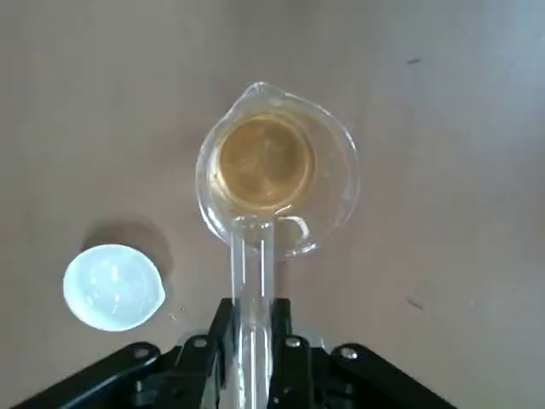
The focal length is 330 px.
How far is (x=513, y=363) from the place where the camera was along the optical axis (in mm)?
337

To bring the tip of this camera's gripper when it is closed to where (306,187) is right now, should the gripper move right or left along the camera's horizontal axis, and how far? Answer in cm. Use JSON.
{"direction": "right", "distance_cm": 3.4}

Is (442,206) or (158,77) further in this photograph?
(442,206)

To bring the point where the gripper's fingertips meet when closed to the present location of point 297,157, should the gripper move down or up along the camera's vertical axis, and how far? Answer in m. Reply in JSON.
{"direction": "up", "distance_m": 0.088}

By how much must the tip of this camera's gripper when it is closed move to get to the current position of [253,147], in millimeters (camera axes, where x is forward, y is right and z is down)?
(76, -6, -94)

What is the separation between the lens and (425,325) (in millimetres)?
310

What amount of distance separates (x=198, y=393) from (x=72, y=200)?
207 mm

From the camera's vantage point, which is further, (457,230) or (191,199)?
(457,230)

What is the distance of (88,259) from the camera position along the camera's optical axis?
22.8 cm

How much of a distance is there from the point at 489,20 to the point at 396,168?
0.420 ft

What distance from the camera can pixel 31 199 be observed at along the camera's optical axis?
23.3cm

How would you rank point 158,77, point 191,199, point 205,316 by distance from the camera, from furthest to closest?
1. point 205,316
2. point 191,199
3. point 158,77

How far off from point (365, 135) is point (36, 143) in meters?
0.237

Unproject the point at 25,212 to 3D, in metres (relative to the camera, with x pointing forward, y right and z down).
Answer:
(0.234, -0.178, 0.002)

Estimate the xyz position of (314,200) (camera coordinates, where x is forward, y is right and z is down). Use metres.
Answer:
(0.257, 0.031, -0.007)

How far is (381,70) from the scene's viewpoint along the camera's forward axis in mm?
245

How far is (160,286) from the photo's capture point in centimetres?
23.8

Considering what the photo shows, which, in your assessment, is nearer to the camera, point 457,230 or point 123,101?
point 123,101

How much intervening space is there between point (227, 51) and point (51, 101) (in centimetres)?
12.3

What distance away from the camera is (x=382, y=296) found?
0.967ft

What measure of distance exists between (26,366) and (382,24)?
381 mm

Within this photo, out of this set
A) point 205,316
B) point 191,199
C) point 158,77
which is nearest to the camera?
point 158,77

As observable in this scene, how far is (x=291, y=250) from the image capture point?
0.267 m

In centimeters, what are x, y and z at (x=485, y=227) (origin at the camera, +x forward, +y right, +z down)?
(29.2, 18.9, 1.6)

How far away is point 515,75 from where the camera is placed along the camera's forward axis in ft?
0.857

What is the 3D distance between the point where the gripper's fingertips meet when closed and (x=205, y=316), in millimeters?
134

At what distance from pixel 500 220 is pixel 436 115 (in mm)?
116
